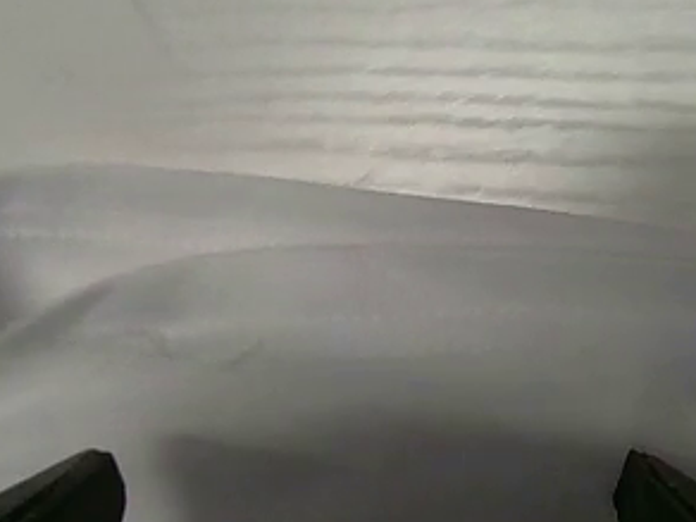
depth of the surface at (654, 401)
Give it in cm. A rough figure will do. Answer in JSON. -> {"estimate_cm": 14}
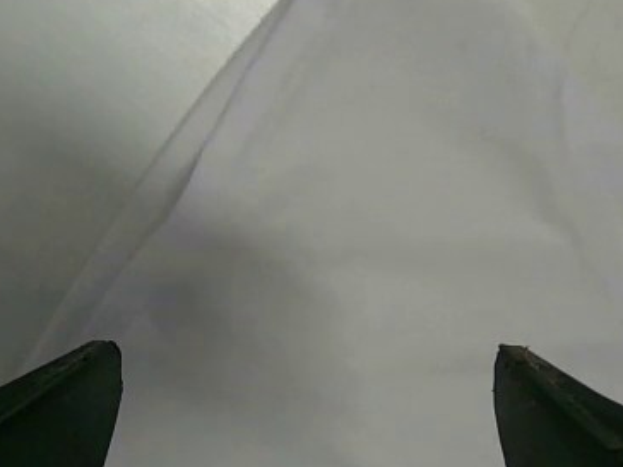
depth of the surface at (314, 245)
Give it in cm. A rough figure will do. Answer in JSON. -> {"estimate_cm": 25}
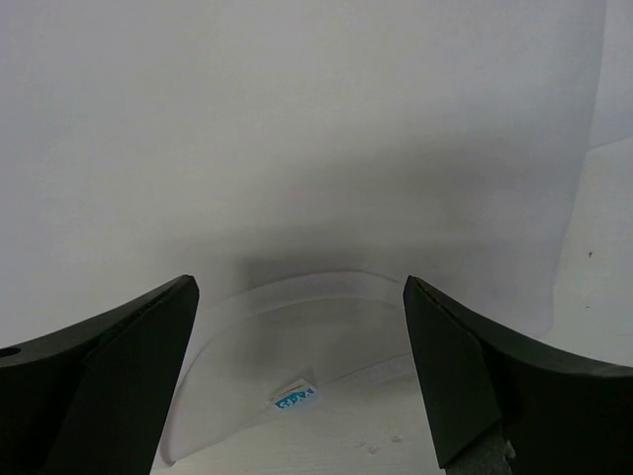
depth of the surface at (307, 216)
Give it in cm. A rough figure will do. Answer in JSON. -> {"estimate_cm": 18}
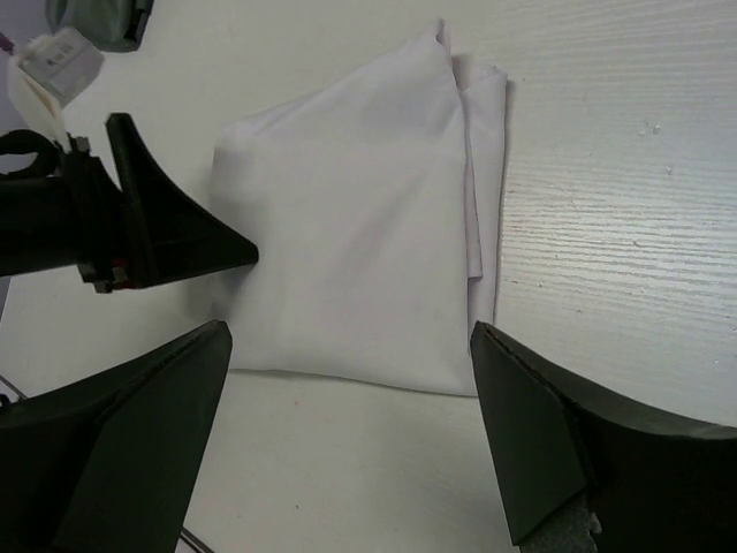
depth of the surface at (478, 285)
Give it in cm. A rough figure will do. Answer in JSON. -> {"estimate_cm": 26}
